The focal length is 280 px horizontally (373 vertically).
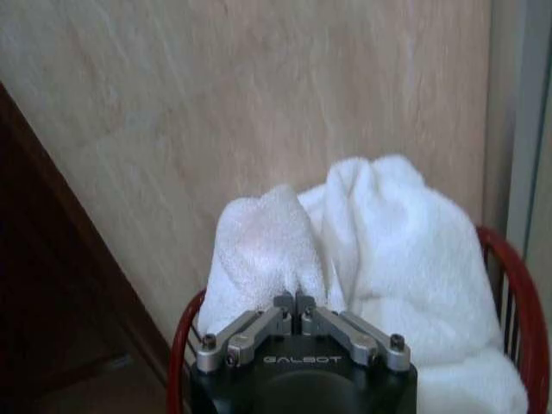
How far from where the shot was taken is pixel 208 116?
0.290 m

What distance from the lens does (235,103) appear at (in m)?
0.285

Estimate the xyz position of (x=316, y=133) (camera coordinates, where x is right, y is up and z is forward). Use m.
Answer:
(0.041, 0.065, 0.297)

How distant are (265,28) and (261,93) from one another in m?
0.045

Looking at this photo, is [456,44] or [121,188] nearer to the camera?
[456,44]

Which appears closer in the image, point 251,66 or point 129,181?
point 251,66

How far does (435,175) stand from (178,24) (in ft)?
0.997

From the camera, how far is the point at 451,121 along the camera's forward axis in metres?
0.293

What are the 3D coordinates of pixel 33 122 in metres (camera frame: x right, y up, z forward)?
(-0.261, 0.074, 0.291)

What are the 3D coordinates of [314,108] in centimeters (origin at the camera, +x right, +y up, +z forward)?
(3.8, 8.3, 28.7)

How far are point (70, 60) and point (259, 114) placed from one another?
0.190 meters

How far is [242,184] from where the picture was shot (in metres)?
0.320

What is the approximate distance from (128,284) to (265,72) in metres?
0.286

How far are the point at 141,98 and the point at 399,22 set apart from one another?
0.261 meters

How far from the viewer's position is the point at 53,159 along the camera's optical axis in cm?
30.7

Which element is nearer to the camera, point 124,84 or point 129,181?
point 124,84

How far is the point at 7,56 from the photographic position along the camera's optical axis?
26.8cm

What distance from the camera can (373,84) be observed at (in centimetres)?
28.0

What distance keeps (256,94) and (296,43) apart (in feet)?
0.175

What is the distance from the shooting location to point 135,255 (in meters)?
0.362

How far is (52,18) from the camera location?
0.843ft
